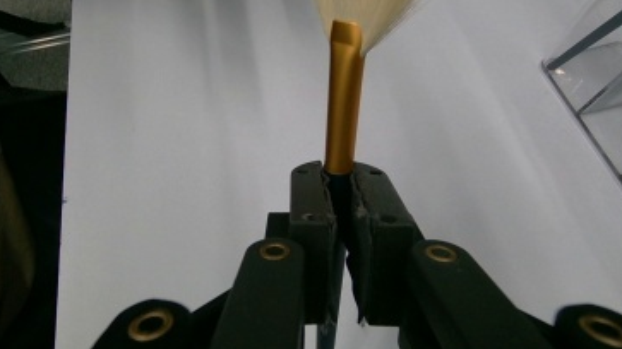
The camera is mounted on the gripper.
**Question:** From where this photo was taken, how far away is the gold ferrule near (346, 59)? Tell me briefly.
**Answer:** The distance between the lens and the gold ferrule near (346, 59) is 3 in.

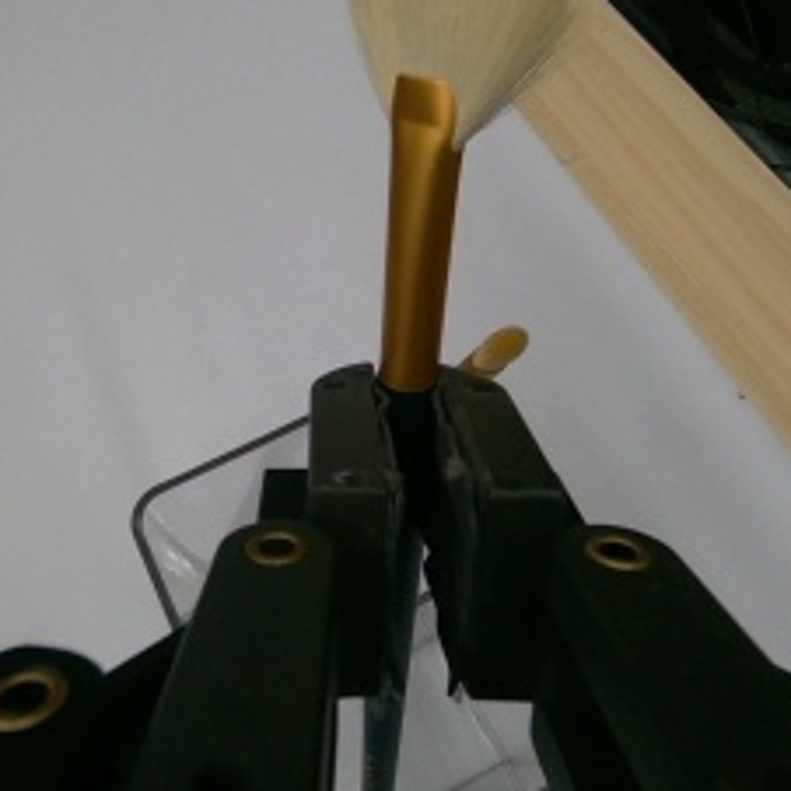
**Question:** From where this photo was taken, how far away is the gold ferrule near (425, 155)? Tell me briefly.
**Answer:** The distance between the lens and the gold ferrule near (425, 155) is 3 in.

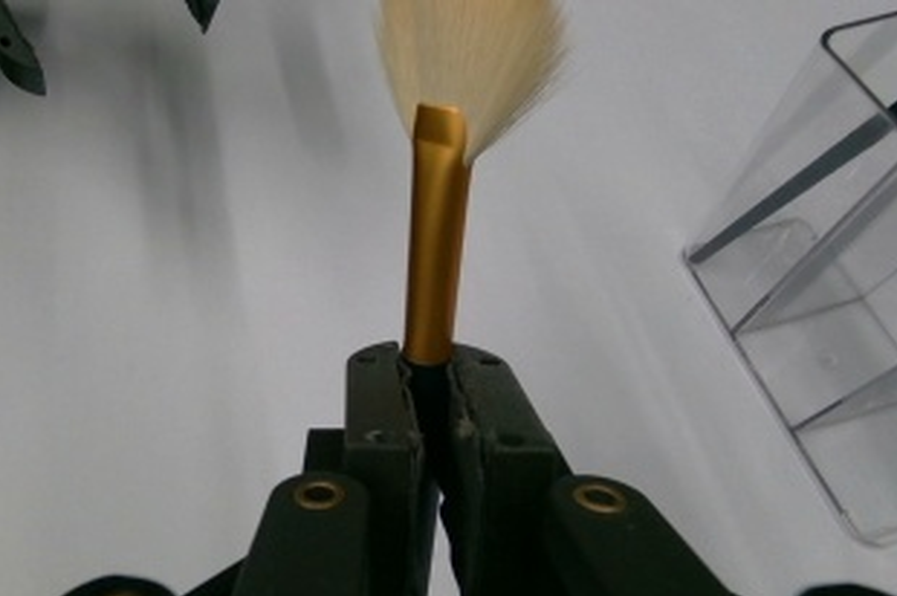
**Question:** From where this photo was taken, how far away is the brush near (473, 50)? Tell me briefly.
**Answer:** The distance between the lens and the brush near (473, 50) is 3 in.

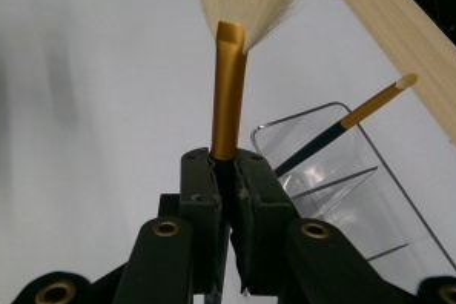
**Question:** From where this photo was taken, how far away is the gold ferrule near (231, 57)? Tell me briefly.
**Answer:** The distance between the lens and the gold ferrule near (231, 57) is 3 in.

